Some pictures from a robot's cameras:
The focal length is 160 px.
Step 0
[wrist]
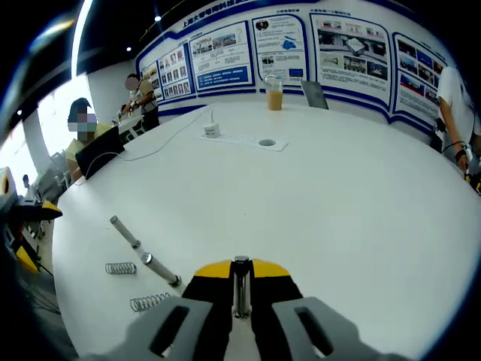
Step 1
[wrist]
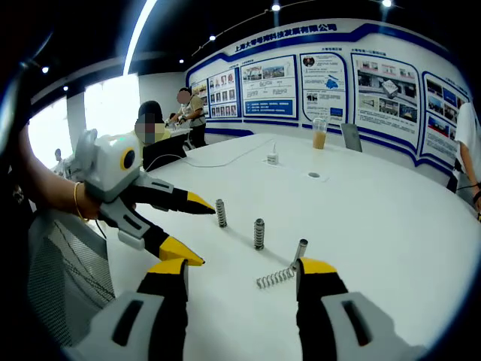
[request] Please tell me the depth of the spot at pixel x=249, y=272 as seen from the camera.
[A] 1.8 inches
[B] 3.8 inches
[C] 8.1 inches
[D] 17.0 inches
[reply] [C] 8.1 inches
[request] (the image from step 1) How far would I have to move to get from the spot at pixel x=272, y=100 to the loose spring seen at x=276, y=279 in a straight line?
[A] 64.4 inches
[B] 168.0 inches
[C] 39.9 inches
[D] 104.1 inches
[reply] [D] 104.1 inches
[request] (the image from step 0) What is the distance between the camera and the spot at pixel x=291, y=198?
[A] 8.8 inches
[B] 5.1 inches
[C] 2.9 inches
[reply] [A] 8.8 inches
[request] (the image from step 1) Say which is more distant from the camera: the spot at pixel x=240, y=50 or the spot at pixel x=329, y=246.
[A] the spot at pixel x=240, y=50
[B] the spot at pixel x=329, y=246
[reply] [A] the spot at pixel x=240, y=50
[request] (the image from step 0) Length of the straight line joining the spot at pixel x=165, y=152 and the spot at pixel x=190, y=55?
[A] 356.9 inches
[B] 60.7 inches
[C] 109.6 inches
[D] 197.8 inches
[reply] [C] 109.6 inches
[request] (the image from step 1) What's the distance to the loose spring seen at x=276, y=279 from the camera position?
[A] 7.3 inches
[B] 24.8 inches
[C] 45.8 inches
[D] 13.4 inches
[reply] [A] 7.3 inches
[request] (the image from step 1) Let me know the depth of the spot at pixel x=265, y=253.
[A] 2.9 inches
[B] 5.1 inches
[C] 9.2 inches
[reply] [C] 9.2 inches
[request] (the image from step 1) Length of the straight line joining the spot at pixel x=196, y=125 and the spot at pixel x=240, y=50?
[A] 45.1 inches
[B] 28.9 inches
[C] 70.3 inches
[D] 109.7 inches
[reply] [C] 70.3 inches
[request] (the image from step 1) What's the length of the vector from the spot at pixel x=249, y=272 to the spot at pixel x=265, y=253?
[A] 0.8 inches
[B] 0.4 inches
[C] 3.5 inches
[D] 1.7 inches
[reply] [D] 1.7 inches
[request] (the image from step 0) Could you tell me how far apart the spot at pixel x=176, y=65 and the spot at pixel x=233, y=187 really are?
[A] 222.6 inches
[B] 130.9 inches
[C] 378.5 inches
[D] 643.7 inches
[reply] [B] 130.9 inches
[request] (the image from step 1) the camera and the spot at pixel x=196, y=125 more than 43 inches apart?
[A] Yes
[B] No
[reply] [A] Yes
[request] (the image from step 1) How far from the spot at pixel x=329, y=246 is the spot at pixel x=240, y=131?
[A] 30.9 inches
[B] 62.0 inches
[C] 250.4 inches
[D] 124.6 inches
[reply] [D] 124.6 inches
